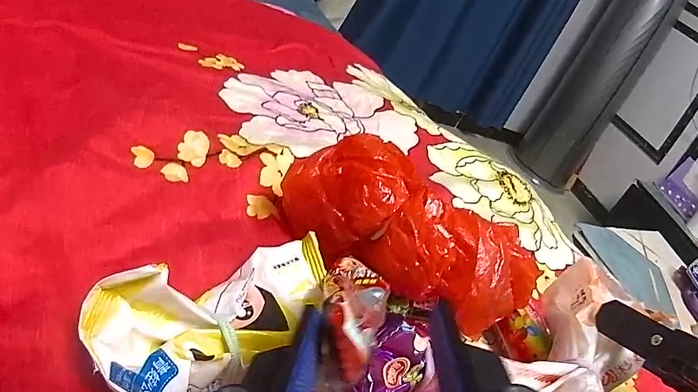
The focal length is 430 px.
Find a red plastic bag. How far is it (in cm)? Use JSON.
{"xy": [365, 201], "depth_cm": 18.6}
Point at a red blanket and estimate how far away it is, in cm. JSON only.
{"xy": [14, 148], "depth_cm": 15.4}
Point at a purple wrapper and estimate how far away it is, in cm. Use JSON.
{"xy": [396, 365], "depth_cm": 15.6}
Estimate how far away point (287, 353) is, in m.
0.095
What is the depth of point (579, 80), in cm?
207.7
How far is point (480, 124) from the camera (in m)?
2.272
